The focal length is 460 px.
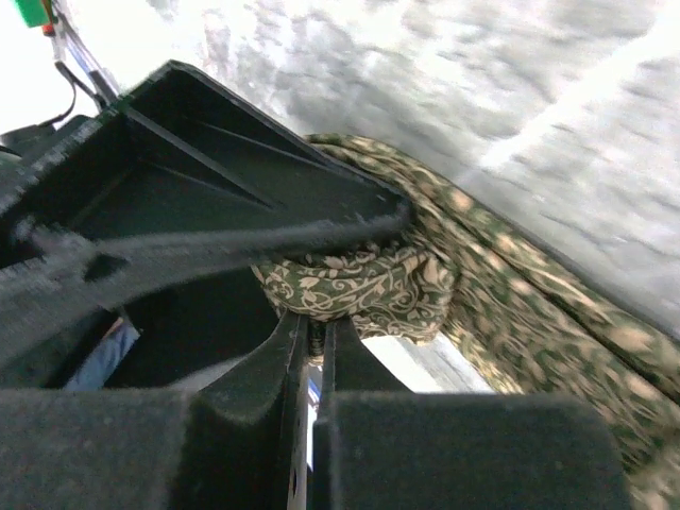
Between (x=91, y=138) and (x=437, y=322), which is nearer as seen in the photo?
(x=91, y=138)

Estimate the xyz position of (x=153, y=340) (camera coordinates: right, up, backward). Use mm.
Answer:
(-67, -31, -166)

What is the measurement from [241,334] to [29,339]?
76 mm

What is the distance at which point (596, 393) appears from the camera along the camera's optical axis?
0.343ft

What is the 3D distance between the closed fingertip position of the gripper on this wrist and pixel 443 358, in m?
0.055

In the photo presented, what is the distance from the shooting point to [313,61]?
0.478 ft

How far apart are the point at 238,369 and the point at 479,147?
0.072 meters

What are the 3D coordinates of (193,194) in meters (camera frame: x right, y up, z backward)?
(-0.039, 0.016, -0.124)

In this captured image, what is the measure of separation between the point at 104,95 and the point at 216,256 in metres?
0.528

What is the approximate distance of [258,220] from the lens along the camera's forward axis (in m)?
0.119

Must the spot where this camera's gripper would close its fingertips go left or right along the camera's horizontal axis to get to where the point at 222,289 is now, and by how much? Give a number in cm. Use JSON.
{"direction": "left", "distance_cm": 4.0}

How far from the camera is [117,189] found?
12.3 centimetres

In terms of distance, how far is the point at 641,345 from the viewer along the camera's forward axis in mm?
91

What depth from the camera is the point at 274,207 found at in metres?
0.122

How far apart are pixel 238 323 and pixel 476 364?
85mm

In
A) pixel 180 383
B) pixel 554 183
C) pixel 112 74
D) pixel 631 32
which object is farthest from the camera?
pixel 112 74

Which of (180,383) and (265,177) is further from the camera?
(180,383)

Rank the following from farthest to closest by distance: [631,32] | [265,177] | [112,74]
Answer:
[112,74], [265,177], [631,32]

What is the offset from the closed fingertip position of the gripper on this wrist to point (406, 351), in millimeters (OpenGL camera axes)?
(34, -24, -52)

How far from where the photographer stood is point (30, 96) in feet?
2.372

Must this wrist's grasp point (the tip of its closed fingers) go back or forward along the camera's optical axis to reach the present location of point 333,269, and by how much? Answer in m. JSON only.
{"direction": "back", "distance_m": 0.025}

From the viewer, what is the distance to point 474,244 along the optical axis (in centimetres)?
11.8

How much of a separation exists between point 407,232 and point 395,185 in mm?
14

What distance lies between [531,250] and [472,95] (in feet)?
0.122

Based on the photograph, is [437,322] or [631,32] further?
[437,322]

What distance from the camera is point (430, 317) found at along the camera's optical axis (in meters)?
0.138

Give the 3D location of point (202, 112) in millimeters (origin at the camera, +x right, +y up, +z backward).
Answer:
(-41, 43, -138)
